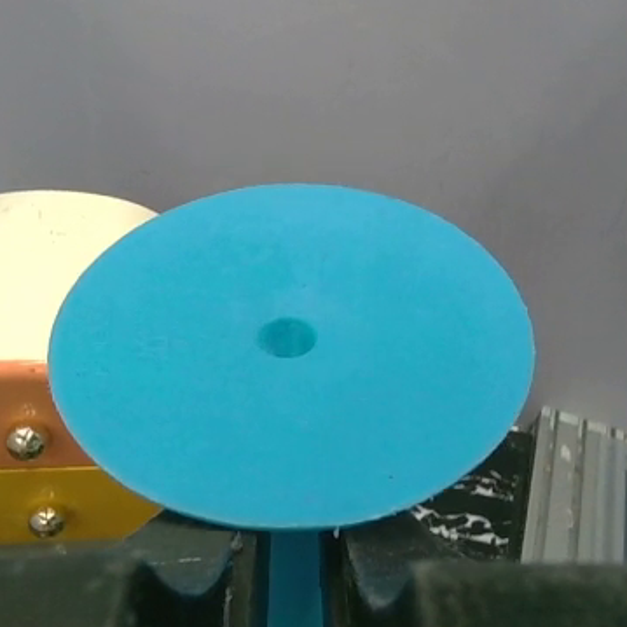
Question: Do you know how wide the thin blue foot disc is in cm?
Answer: Just about 7.2 cm.

